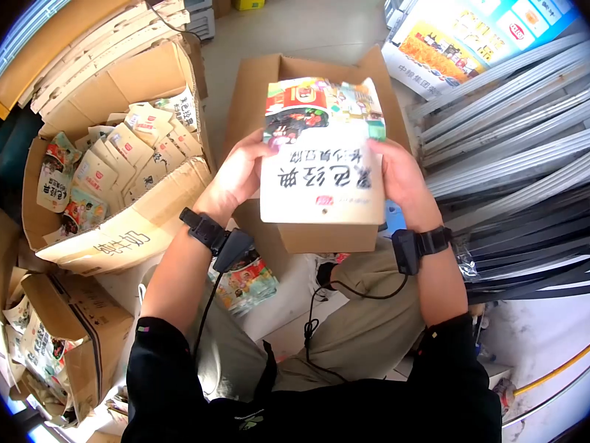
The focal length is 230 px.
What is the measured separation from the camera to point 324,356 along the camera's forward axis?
1.446 feet

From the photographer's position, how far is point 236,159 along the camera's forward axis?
294 mm

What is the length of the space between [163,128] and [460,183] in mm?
1129

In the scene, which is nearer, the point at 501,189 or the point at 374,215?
the point at 374,215

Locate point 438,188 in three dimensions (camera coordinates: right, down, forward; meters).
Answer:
(0.626, -0.142, 0.836)

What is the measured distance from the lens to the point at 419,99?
114.1cm

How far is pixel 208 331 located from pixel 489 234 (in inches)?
32.33

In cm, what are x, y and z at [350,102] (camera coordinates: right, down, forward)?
(8.8, -18.8, 31.7)

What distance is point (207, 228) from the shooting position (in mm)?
293

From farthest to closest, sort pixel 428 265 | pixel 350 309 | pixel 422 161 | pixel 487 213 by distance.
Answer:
pixel 422 161, pixel 487 213, pixel 350 309, pixel 428 265

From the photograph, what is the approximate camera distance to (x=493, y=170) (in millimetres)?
626

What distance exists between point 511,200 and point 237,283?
983 millimetres

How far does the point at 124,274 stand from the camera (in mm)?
651

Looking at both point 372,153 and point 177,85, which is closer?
point 372,153

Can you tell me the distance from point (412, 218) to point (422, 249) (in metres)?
0.051

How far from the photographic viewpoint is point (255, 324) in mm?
736

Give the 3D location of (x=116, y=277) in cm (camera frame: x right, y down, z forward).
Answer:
(-69.2, 21.9, 65.5)

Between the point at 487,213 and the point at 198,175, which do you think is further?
the point at 487,213

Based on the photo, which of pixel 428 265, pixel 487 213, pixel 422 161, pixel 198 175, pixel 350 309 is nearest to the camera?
pixel 428 265

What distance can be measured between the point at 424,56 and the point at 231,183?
124.8cm

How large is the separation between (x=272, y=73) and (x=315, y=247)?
0.549m

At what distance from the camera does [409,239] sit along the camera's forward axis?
0.966 ft

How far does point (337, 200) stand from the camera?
30.2cm
